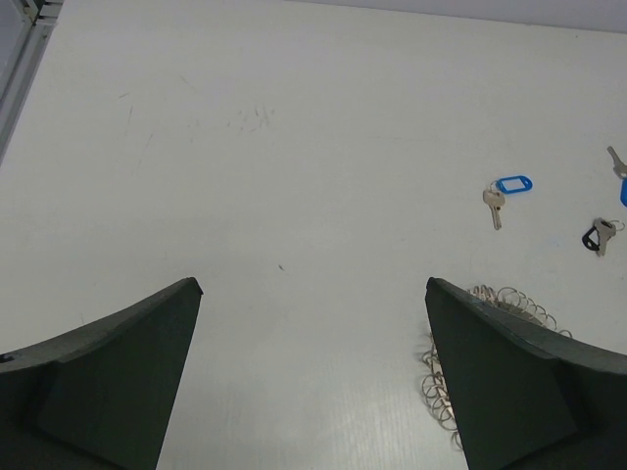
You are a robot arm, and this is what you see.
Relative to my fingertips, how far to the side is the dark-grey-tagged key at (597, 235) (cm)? 33.2 centimetres right or so.
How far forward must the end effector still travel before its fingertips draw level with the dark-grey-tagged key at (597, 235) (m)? That'd be 0.207 metres.
